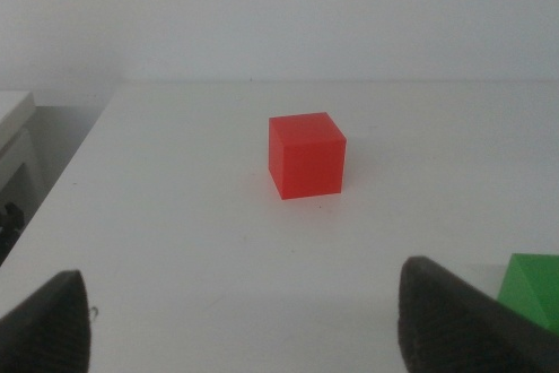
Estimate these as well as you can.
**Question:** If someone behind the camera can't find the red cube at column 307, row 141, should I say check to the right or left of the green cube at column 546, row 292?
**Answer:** left

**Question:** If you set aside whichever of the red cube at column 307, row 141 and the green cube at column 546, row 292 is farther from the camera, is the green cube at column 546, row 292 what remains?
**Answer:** yes

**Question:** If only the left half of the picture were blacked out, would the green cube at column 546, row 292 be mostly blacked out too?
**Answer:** no

